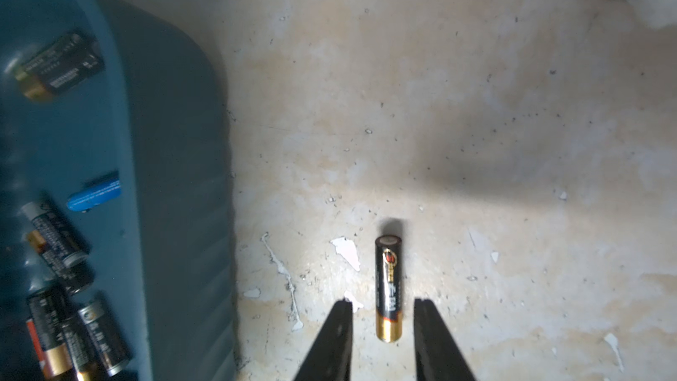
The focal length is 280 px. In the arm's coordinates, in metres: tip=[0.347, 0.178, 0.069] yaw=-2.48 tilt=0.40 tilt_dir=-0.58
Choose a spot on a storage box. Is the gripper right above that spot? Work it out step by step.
Storage box: pixel (177, 171)
Where the gripper would land: (392, 259)
Gap right in the image ≈ -0.080 m
Gap up in the image ≈ 0.043 m
Image right, in the arm's axes = (cos(yaw), sin(yaw)) = (cos(-2.48), sin(-2.48)) = (-0.789, -0.614)
Image up, in the arm's axes = (-sin(yaw), cos(yaw)) = (0.614, -0.789)
Move = gap right * image right + gap up * image up = -0.080 * (-0.789, -0.614) + 0.043 * (0.614, -0.789) = (0.090, 0.015) m
New position = tip + move = (0.347, 0.178) + (0.090, 0.015) = (0.437, 0.193) m
Length of the move = sqrt(0.090^2 + 0.015^2) = 0.091 m
Lined up (within 0.02 m)? 0.091 >= 0.02, so no
